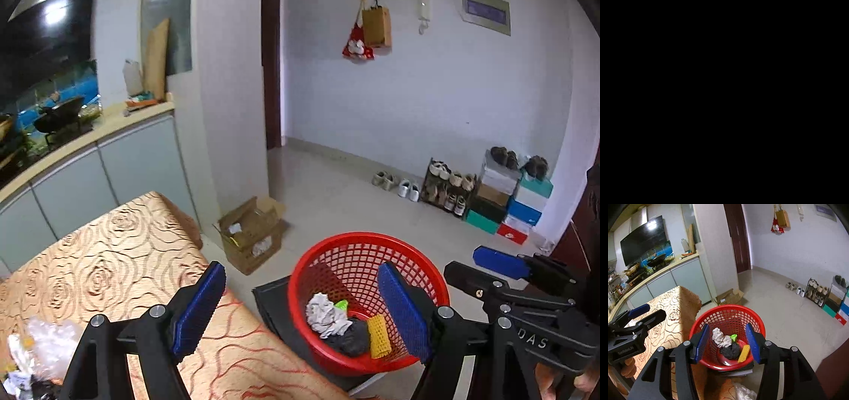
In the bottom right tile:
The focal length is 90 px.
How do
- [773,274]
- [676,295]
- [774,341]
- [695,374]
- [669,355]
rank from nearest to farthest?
[669,355], [695,374], [676,295], [774,341], [773,274]

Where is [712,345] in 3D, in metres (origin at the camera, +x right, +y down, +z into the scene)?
(-0.059, 0.161, 0.321)

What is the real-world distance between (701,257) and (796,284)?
160.8 centimetres

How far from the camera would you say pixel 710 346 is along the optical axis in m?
0.307

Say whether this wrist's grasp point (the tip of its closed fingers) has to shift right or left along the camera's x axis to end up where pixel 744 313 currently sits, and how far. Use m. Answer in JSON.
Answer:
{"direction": "right", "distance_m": 0.053}

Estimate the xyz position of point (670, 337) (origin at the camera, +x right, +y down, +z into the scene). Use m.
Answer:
(-0.174, 0.106, 0.231)

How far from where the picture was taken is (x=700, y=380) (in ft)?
0.556

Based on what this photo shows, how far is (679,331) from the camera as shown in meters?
0.247

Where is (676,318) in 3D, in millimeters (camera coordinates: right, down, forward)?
(-183, 53, 295)

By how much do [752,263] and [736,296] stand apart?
5.142ft

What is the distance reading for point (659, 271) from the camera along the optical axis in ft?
2.655

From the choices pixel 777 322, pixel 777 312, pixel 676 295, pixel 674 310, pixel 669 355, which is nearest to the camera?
pixel 669 355

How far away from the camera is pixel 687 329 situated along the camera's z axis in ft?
0.962

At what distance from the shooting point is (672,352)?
0.064m

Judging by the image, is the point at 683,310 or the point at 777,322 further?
the point at 777,322

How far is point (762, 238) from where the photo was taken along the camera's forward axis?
1.488 m

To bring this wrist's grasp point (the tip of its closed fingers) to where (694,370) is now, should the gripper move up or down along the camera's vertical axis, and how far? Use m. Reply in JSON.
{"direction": "down", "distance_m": 0.127}

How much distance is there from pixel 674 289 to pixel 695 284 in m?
0.664

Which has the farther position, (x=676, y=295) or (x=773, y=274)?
(x=773, y=274)

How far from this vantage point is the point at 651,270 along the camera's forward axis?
107.0cm

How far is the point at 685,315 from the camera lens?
34.8 cm

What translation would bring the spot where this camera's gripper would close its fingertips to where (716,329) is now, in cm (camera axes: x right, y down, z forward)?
(-3.9, 5.8, 18.8)

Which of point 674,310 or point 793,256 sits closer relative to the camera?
point 674,310

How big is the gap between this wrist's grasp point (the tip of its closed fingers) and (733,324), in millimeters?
220

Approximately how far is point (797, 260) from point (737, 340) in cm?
165.6

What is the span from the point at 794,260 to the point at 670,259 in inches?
83.32

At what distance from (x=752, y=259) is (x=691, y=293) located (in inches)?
80.11
